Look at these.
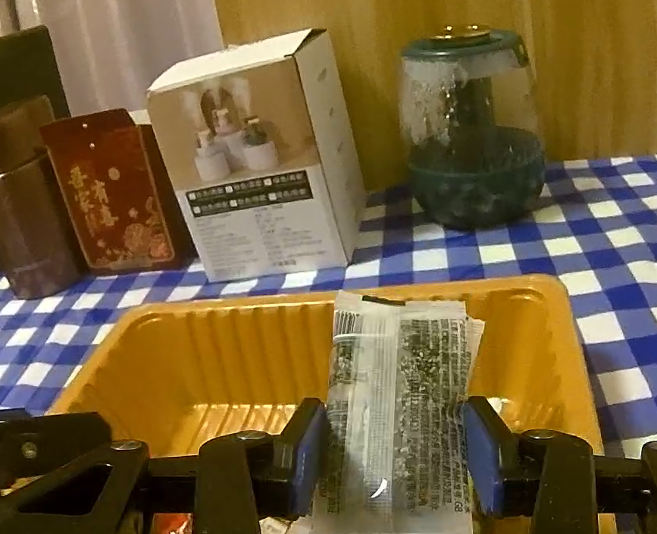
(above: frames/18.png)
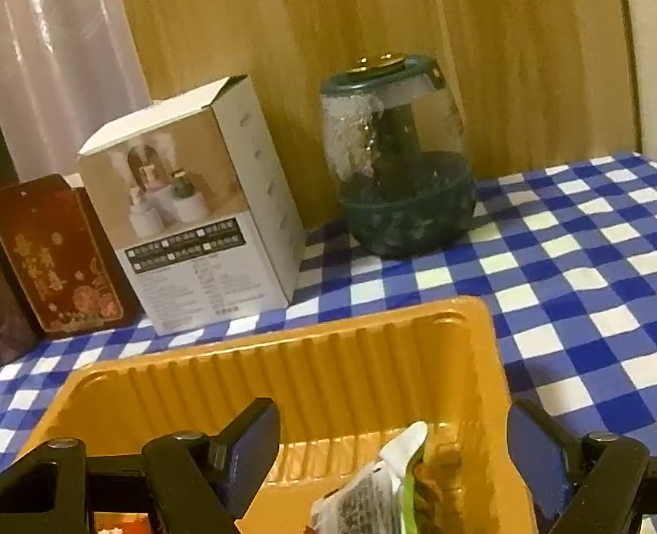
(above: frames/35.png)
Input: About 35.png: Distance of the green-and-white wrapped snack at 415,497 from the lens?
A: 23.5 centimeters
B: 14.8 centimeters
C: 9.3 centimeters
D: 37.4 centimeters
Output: A
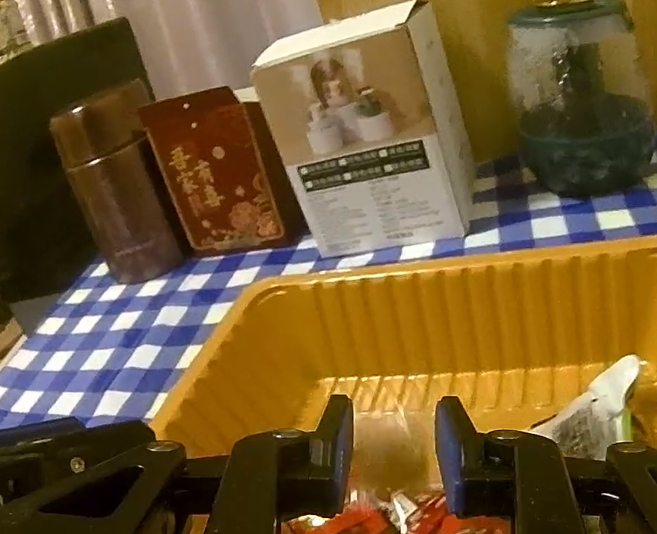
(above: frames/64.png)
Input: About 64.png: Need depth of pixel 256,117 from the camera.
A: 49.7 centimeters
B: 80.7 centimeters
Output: A
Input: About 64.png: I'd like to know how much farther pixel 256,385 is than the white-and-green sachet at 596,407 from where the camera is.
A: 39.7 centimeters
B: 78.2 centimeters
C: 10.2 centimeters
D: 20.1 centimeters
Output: C
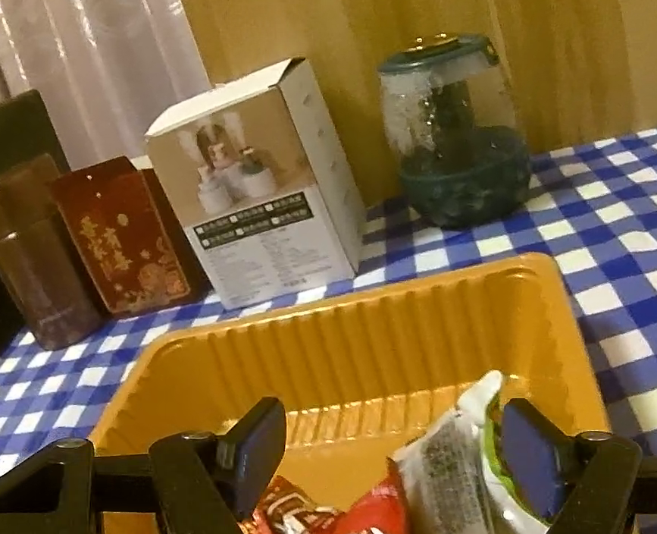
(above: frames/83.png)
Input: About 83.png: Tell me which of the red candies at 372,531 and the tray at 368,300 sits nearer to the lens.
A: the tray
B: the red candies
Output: B
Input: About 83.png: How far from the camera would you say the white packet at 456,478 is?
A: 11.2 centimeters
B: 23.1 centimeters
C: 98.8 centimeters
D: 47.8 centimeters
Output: B
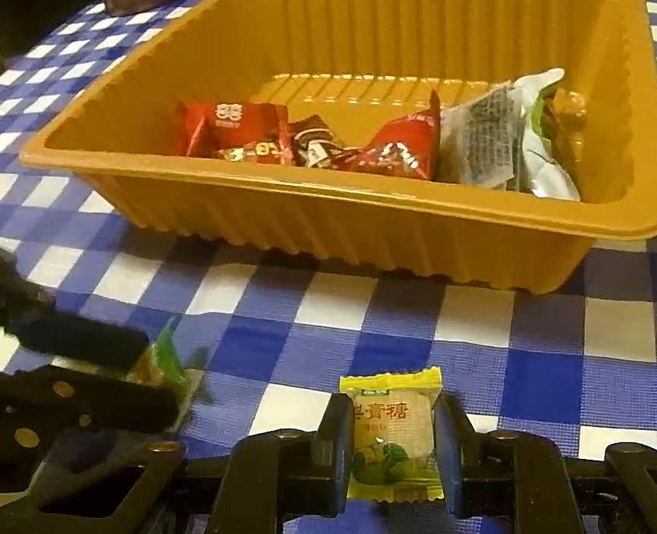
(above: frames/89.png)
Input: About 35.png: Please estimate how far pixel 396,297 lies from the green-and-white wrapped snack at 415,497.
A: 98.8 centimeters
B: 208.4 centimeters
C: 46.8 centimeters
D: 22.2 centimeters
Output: D
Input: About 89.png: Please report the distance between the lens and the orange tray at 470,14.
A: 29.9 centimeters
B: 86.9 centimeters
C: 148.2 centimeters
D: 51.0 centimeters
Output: A
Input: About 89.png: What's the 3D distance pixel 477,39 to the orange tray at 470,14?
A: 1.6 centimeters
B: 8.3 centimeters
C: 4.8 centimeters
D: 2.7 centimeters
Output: A
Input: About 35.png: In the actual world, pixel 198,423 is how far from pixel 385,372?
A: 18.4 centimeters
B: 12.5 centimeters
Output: B
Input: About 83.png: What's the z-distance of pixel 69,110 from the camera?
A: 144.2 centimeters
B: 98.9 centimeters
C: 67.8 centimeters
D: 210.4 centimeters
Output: A
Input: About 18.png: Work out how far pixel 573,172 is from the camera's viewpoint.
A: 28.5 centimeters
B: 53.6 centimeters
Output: B
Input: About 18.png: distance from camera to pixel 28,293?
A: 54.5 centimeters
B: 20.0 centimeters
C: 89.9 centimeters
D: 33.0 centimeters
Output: A
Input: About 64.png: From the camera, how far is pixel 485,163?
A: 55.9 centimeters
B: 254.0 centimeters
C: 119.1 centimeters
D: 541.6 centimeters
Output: A
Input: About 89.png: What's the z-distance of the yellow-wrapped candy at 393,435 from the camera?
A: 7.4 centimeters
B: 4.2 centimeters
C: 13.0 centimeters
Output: C
